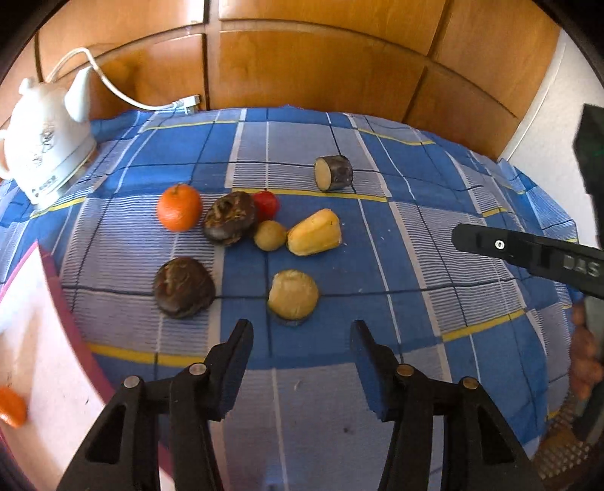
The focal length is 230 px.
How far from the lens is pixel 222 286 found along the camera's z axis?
16.2 cm

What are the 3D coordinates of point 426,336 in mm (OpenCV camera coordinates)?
(103, 60, 163)

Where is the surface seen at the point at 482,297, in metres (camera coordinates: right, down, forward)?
(0.195, 0.036, 0.191)

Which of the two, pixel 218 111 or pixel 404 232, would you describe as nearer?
pixel 404 232

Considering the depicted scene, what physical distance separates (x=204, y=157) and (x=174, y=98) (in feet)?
0.689

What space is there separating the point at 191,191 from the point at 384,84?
15.56 inches

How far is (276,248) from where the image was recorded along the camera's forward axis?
6.98 inches

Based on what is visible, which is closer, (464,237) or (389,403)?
(389,403)

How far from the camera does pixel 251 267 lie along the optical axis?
0.174 metres

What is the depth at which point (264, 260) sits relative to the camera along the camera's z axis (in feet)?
0.586

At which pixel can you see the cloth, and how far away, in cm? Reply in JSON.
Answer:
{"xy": [377, 234], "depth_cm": 21.2}

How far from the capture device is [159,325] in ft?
0.449

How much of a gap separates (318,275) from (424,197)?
18.8cm

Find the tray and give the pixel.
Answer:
(34,340)

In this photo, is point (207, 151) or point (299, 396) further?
point (207, 151)

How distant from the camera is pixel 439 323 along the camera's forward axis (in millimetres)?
170

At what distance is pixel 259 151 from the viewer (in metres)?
0.251

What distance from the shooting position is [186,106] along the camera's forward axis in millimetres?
285

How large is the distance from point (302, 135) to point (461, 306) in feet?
0.927
